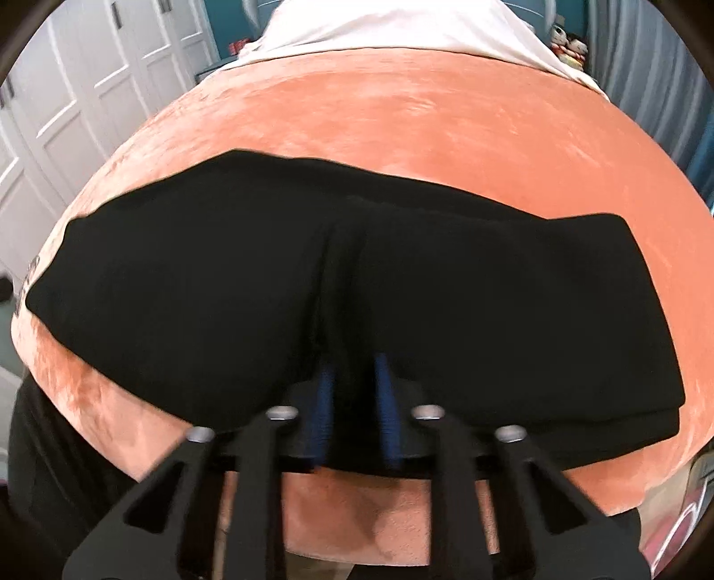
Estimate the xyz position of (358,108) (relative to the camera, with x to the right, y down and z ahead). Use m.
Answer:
(0.006, -0.279, 0.351)

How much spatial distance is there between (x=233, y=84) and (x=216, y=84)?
143mm

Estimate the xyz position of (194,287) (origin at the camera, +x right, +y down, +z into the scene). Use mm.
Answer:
(-115, -3, 174)

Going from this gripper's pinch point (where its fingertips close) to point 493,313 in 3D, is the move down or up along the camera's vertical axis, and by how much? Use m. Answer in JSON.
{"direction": "up", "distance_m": 0.024}

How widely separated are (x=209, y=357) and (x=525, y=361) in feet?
0.609

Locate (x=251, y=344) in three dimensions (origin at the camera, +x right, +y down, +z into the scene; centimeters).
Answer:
(-6.0, 3.1, 15.2)

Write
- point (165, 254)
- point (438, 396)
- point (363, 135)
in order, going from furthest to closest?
point (363, 135) > point (165, 254) > point (438, 396)

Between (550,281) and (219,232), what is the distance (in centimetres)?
24.7

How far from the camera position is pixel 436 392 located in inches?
5.08

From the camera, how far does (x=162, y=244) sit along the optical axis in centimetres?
20.1

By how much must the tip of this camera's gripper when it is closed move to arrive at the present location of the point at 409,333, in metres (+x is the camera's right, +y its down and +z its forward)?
(0.028, -0.015, 0.014)

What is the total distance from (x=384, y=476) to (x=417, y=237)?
5.74 inches

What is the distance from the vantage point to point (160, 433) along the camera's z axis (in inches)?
5.42

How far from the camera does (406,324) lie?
146 mm

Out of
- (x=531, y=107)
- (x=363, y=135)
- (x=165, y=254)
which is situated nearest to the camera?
(x=165, y=254)

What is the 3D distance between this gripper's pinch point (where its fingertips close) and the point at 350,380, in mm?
9

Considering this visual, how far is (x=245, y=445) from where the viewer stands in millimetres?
64

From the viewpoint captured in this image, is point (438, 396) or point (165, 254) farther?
point (165, 254)

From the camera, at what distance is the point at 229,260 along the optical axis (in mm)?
182

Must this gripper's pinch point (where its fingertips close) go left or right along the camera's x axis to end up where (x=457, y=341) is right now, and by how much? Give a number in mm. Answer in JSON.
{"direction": "right", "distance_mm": 54}

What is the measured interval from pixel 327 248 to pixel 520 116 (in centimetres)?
43.4

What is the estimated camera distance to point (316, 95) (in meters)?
0.412

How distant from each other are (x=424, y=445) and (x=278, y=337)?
0.352 ft

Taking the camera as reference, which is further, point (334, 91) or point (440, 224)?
point (334, 91)

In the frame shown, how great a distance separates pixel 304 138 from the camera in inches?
12.19

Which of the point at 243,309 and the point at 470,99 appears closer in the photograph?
the point at 243,309

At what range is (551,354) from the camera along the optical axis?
0.422ft
